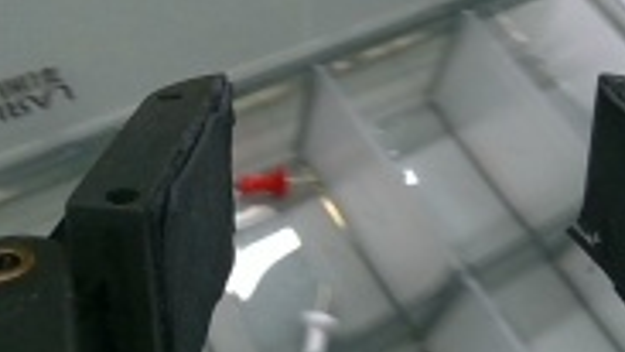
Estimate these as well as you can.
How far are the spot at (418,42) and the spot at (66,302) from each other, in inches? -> approximately 6.1 inches
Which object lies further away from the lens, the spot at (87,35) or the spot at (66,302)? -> the spot at (87,35)
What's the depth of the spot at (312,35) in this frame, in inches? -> approximately 9.2 inches
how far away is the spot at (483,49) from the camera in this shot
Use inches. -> approximately 7.9 inches
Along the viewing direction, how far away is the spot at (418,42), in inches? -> approximately 8.1 inches
